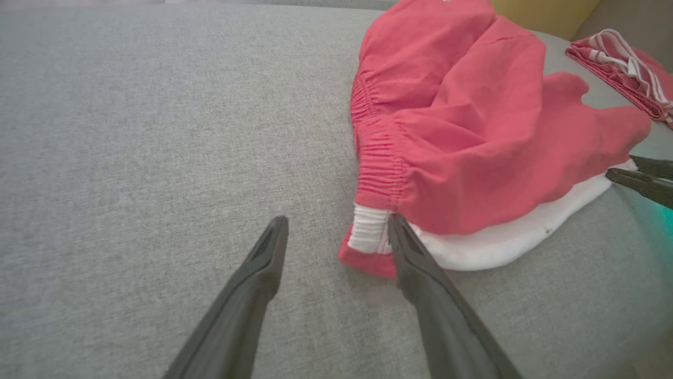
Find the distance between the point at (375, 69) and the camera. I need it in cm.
17.5 cm
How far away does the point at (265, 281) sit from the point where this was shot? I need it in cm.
7.8 cm
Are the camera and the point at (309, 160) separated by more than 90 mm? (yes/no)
yes
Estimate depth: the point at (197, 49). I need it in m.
0.211 m
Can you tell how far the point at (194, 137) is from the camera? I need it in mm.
155 mm
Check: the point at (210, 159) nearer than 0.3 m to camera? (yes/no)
yes
